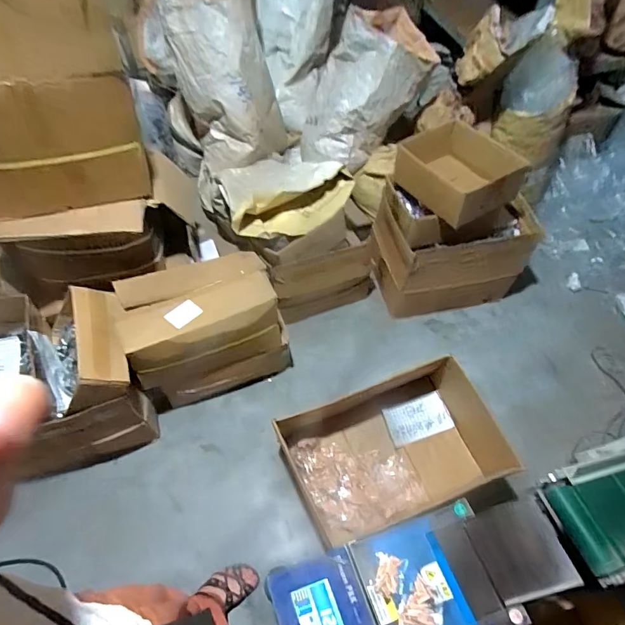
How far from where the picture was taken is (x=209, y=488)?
1.24 m

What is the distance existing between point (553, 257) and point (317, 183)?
1.08 m

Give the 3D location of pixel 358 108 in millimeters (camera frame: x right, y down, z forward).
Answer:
(144, -661, 1508)

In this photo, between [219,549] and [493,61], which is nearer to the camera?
[219,549]

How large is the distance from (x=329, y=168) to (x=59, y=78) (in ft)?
2.62

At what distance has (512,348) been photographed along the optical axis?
1608mm

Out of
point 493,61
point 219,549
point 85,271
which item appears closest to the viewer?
point 219,549

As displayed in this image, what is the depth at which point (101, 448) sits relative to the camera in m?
1.19

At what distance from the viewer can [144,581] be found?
102.7 cm

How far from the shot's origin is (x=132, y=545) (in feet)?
3.61

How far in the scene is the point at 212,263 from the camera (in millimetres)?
1304

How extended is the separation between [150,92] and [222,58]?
61.8 cm

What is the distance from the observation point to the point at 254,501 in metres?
1.21

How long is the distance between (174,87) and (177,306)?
1037 millimetres

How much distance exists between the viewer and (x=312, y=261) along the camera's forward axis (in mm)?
1417

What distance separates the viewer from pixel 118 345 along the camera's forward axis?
3.500 ft

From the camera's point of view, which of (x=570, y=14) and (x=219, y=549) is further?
(x=570, y=14)

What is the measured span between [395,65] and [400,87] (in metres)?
0.07

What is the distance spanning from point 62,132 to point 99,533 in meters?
1.06

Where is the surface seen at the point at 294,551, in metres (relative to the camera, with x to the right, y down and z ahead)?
(-0.055, 0.682, 1.085)

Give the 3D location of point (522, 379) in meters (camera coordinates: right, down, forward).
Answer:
(0.759, 0.257, 1.530)

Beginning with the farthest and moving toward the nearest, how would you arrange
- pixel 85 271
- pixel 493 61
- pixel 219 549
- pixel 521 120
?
pixel 521 120 > pixel 493 61 > pixel 85 271 > pixel 219 549

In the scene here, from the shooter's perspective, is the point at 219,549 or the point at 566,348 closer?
the point at 219,549
